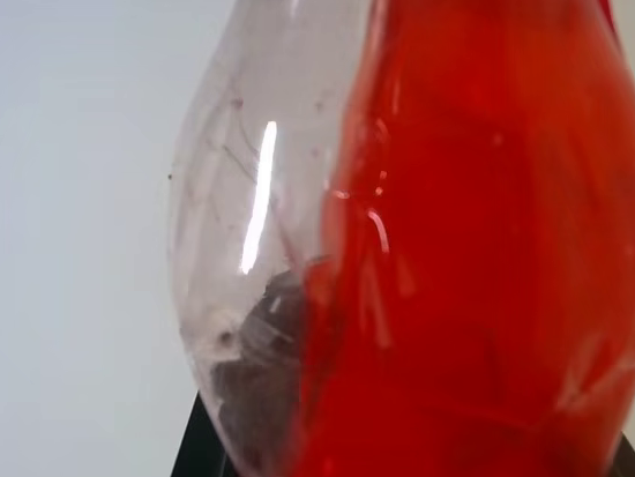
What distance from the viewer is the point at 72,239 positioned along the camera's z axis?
30.6 cm

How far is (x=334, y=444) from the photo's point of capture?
6.3cm

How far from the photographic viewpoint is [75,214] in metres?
0.31

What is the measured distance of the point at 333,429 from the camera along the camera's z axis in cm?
6.4

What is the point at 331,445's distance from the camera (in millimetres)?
63

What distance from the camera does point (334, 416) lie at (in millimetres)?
66

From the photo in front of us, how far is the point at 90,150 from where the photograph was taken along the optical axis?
0.31 metres
